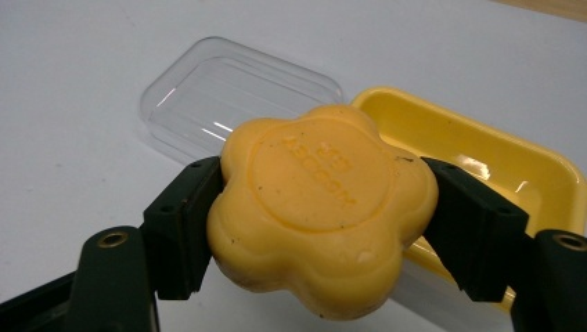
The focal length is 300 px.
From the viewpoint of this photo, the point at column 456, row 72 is 10 inches away.
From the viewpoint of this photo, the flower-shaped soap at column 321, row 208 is 3 inches away.
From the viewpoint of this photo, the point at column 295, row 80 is 9 inches away.
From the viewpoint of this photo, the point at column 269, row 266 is 3 inches away.
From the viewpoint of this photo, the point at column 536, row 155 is 6 inches away.
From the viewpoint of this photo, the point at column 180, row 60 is 10 inches away.
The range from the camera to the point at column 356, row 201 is 3 inches.
